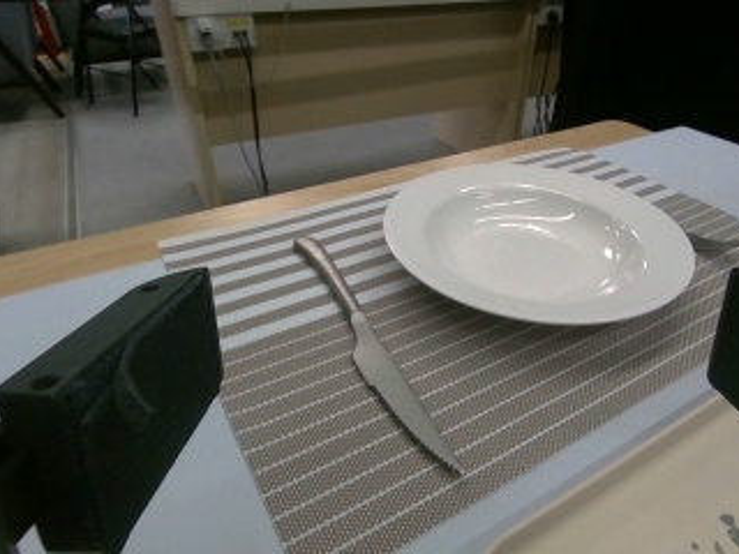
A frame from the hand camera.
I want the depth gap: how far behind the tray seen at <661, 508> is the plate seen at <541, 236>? 18.1 cm
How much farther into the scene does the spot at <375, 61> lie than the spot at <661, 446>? 137.7 cm
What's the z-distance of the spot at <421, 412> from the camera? 25.8 cm
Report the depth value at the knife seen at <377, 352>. 29.5 cm
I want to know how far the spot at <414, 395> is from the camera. 26.7 cm
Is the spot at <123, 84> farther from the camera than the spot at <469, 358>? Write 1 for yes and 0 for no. 1
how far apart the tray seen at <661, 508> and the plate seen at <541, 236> 22.6 cm
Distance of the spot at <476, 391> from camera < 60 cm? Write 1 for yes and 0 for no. 1
